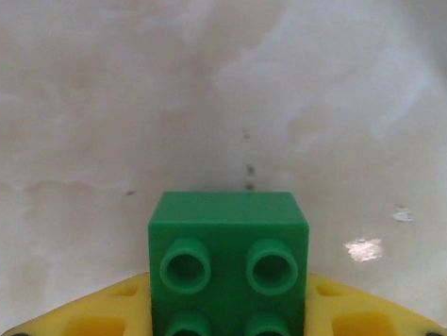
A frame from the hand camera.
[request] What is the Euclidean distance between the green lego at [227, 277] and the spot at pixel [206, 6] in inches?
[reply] 2.4 inches.
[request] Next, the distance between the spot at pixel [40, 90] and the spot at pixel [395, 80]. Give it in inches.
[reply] 3.5 inches.
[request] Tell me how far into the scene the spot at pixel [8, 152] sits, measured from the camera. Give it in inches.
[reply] 3.8 inches.
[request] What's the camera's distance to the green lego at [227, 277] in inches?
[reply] 3.0 inches.
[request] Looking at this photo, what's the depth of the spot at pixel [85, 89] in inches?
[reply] 3.6 inches.
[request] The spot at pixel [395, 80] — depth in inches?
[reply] 3.6 inches.
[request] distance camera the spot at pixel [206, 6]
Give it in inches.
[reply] 3.5 inches.
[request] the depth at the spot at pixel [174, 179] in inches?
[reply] 3.9 inches.
